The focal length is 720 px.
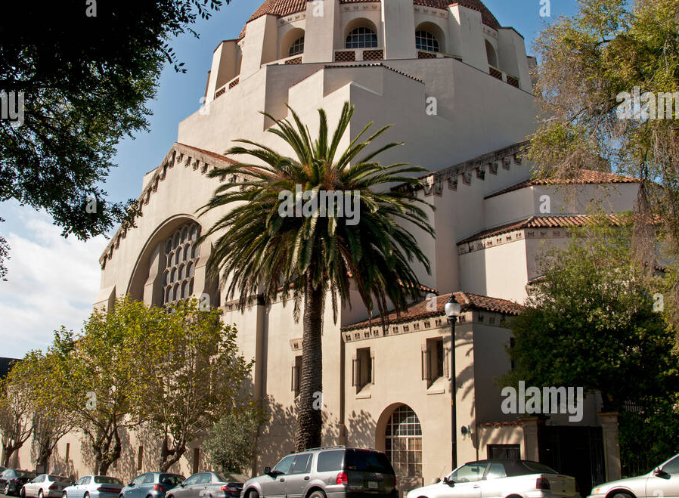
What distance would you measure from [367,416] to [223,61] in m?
28.1

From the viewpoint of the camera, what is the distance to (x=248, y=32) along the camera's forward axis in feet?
142

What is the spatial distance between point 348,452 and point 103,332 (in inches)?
802

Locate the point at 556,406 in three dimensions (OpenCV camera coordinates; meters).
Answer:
(6.54, 4.76, 21.85)

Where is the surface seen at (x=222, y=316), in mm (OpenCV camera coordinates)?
(-5594, 3218, 34175)

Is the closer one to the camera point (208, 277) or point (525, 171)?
point (208, 277)

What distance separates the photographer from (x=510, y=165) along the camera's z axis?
112 ft

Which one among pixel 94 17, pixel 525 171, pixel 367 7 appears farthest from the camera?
pixel 367 7

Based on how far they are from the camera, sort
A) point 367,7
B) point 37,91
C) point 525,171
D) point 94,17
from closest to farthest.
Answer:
point 94,17 → point 37,91 → point 525,171 → point 367,7

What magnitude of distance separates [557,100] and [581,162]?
1659 millimetres

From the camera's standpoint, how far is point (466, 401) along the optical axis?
2331 cm

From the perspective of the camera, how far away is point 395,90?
34848mm

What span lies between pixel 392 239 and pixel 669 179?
12324 mm

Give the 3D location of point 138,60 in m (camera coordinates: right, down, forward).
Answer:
(-2.89, -2.72, 10.20)

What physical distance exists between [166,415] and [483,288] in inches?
556

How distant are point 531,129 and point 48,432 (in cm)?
3268

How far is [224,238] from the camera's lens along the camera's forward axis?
2436cm

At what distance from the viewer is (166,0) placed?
9.26m

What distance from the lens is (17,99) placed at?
36.7 ft

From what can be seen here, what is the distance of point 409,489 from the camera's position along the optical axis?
24566 mm

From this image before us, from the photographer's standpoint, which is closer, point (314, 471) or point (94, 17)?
point (94, 17)

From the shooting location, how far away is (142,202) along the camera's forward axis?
4438 centimetres

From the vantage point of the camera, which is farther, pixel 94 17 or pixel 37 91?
pixel 37 91
